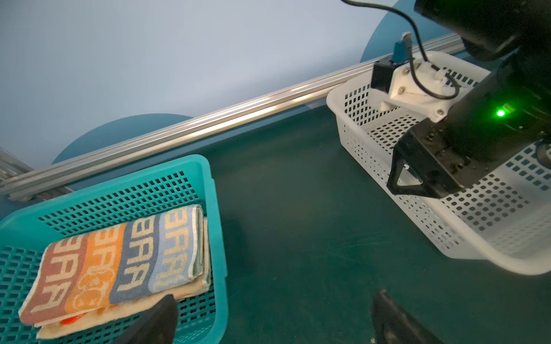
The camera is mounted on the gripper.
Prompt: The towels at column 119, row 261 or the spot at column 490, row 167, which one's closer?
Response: the spot at column 490, row 167

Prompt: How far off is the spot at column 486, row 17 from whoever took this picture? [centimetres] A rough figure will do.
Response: approximately 10 centimetres

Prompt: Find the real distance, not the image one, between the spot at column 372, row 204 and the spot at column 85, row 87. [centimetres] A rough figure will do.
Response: approximately 54 centimetres

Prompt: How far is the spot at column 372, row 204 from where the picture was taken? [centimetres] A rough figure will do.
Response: approximately 34 centimetres

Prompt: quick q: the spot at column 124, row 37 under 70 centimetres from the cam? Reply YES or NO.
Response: YES

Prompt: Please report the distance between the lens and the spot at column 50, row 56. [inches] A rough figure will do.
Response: approximately 12 inches

